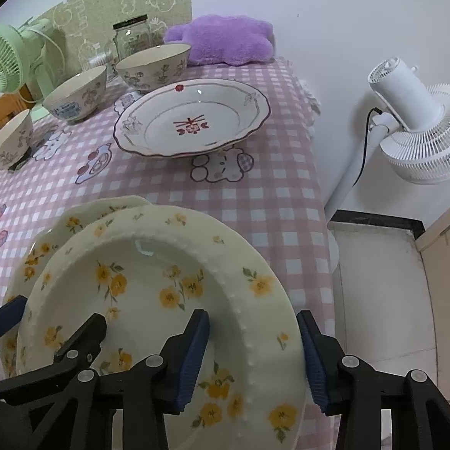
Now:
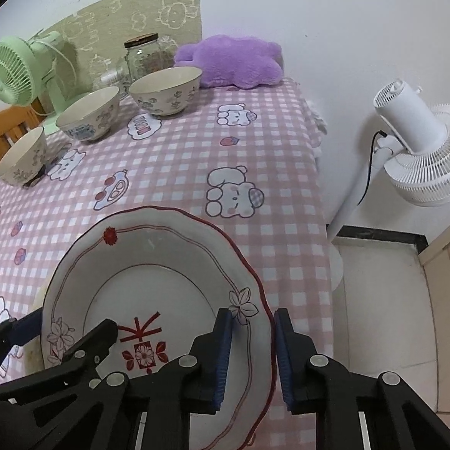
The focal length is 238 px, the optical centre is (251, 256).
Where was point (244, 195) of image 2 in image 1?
[233, 160]
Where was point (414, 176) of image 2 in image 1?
[411, 153]
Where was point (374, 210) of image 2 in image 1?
[369, 194]
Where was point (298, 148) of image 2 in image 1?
[290, 117]
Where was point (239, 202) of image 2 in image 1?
[226, 168]
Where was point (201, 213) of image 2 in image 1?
[185, 178]
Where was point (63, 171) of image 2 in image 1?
[48, 151]
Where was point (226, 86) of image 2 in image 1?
[216, 64]
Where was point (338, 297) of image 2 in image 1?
[334, 283]
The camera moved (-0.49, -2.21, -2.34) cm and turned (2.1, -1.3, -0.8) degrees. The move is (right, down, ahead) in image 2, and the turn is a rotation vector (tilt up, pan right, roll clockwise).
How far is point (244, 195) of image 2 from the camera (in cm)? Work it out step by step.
In image 1: (233, 160)
Lens distortion: too large to triangulate
Depth ≈ 25.2 cm
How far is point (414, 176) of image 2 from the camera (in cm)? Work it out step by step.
In image 1: (411, 153)
Lens distortion: too large to triangulate
Depth ≈ 38.0 cm
